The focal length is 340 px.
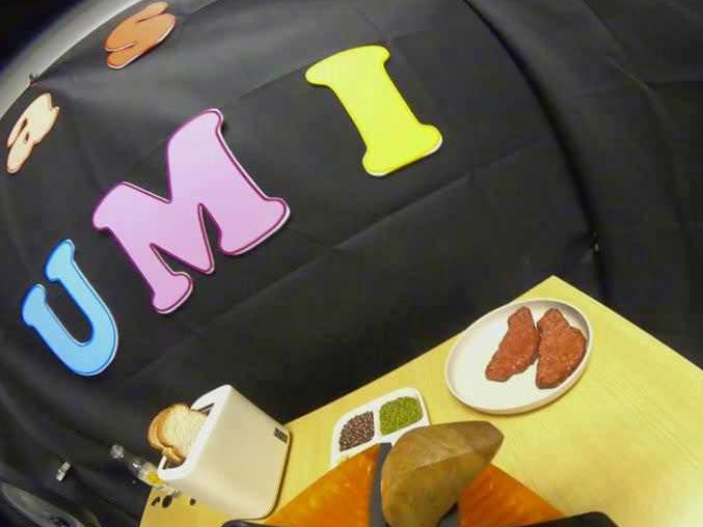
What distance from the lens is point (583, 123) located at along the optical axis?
0.53m

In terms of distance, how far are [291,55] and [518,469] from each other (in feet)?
2.75

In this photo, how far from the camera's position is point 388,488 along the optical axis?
2.88 inches

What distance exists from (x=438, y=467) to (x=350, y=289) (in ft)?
1.86

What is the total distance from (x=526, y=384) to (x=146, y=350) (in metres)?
0.74

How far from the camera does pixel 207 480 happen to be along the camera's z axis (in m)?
0.33

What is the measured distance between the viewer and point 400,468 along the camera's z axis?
74mm

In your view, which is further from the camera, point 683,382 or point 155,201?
point 155,201

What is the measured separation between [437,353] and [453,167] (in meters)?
0.40

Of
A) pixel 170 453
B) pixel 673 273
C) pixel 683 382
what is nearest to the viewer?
pixel 683 382

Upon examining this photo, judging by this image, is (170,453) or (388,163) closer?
(170,453)

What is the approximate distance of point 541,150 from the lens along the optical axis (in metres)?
0.61

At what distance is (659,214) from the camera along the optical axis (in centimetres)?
47.7

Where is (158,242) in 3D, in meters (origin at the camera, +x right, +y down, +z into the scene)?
(-0.389, -0.058, 0.585)

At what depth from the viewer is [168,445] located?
348mm

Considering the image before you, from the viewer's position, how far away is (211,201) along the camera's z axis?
0.58m

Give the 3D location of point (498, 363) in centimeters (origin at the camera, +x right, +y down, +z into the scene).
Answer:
(19.0, 14.7, 38.4)

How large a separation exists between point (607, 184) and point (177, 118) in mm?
924

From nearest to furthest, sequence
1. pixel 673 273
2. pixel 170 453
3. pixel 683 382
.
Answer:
pixel 683 382 → pixel 170 453 → pixel 673 273

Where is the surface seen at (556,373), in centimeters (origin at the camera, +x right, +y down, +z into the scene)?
(22.4, 13.7, 29.9)

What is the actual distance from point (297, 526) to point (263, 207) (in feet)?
1.93

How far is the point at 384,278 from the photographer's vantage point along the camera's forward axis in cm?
63.7

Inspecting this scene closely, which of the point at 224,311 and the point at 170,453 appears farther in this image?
the point at 224,311
